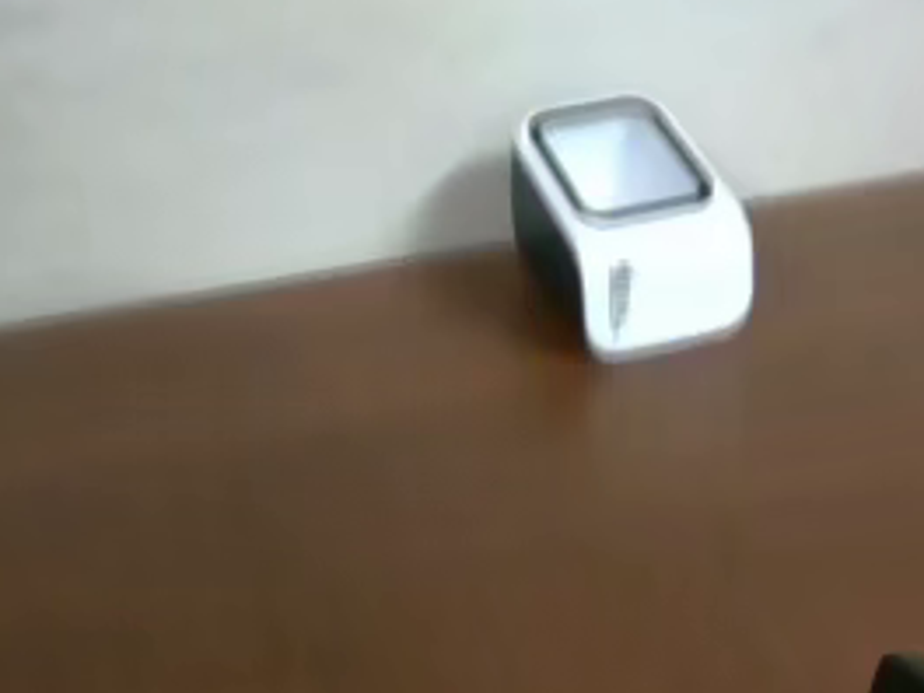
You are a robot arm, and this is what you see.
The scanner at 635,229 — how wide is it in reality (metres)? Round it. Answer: roughly 0.12 m
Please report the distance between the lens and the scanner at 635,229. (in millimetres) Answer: roughly 546 mm
